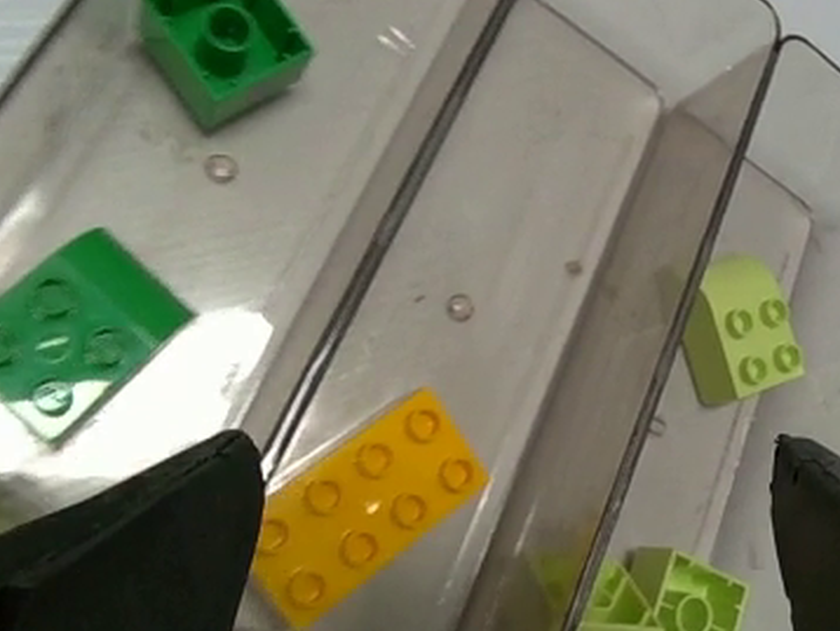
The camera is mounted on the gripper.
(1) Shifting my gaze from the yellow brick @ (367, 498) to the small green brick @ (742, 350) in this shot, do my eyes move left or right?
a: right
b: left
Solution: a
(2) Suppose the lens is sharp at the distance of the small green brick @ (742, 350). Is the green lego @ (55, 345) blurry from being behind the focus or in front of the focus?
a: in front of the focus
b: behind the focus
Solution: a
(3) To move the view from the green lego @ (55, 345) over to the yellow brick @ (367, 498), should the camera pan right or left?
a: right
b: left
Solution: a
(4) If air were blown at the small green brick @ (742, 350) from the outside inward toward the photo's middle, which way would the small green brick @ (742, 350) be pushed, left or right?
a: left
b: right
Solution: a
